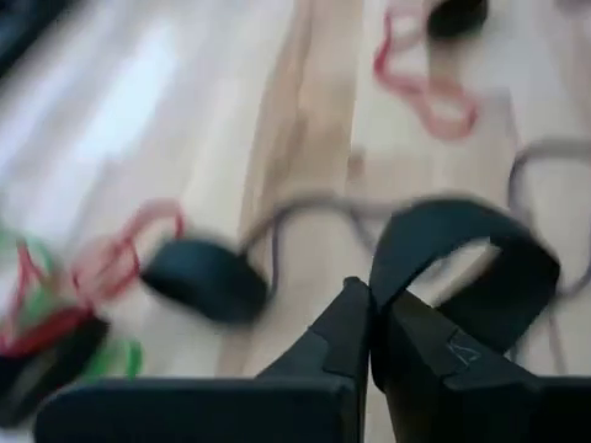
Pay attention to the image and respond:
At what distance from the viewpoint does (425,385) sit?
62mm

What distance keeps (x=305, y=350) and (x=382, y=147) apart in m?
0.162

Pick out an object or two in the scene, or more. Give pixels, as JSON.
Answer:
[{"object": "wide black rubber band", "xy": [468, 252]}]

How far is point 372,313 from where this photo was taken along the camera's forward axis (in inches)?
3.40

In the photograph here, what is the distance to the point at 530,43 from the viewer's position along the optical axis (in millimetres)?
236

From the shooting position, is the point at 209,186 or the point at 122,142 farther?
the point at 122,142

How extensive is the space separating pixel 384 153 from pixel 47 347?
6.74 inches

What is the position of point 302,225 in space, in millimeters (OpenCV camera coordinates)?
(4, 2, 192)

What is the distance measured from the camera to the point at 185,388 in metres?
0.036

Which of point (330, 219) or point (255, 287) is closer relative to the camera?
point (255, 287)

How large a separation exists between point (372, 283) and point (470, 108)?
0.159 m

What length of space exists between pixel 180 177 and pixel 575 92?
0.224m

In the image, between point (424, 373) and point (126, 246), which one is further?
point (126, 246)

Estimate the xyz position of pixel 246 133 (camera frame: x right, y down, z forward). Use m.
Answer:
(-0.028, -0.052, 0.239)

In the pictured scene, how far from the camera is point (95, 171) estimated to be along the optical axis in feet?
0.807

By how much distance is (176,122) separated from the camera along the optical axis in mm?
259

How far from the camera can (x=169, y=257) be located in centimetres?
15.6

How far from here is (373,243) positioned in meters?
0.177
